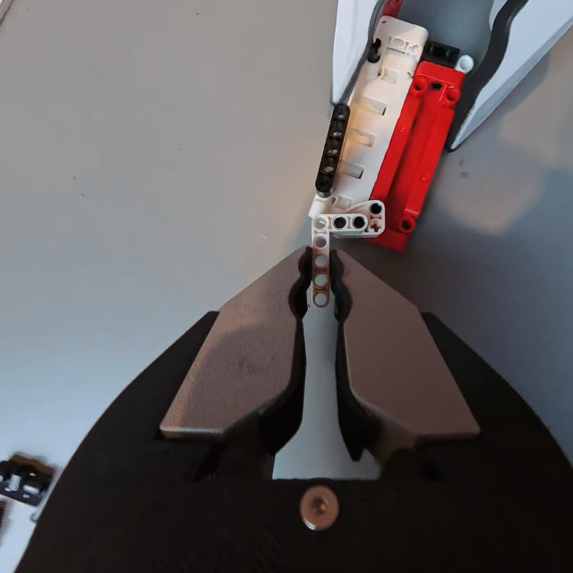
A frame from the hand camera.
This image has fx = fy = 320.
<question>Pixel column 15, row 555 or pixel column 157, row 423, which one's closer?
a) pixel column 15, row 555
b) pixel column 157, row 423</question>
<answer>b) pixel column 157, row 423</answer>
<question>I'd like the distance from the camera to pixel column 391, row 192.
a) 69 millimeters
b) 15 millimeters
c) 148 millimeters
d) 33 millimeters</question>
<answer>c) 148 millimeters</answer>
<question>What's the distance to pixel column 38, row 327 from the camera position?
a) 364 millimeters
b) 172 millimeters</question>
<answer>b) 172 millimeters</answer>
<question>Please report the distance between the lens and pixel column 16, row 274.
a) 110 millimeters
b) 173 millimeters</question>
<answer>b) 173 millimeters</answer>
